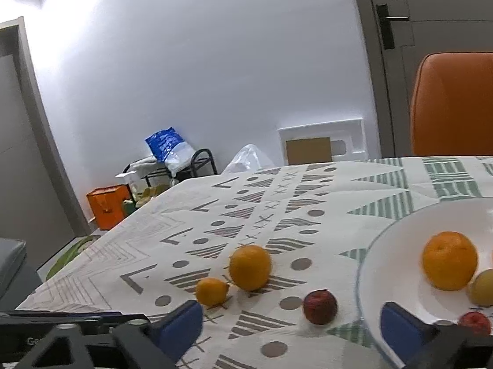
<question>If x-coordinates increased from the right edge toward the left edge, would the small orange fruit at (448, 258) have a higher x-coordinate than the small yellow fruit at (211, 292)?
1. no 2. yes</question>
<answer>1.</answer>
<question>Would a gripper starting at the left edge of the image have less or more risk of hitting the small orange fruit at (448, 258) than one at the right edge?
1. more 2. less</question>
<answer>2.</answer>
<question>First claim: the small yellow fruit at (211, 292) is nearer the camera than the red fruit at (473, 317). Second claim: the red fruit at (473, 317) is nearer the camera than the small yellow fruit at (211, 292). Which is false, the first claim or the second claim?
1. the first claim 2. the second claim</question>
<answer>1.</answer>
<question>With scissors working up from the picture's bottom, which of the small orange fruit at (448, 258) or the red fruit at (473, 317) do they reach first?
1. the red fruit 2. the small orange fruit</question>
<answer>1.</answer>
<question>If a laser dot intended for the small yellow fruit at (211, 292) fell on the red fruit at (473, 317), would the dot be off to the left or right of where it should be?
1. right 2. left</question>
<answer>1.</answer>
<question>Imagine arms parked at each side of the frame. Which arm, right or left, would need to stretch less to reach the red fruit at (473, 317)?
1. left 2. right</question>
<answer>2.</answer>
